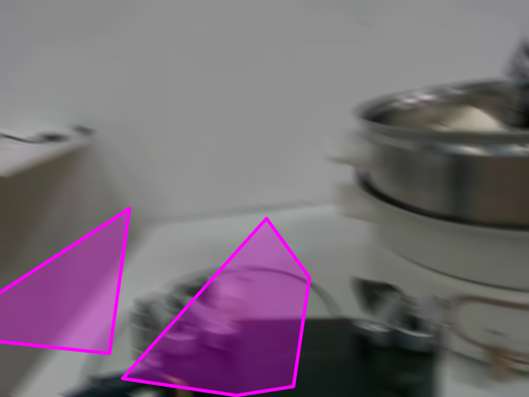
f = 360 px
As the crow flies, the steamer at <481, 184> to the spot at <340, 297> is 24.1cm.
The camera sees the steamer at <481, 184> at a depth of 25.9cm.
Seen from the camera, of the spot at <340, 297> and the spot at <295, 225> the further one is the spot at <295, 225>.
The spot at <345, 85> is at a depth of 64.5cm.
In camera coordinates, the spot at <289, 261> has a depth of 54.2cm.
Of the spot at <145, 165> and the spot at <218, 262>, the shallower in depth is the spot at <218, 262>.
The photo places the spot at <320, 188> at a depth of 72.0cm.
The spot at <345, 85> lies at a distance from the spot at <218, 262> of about 38.8cm.
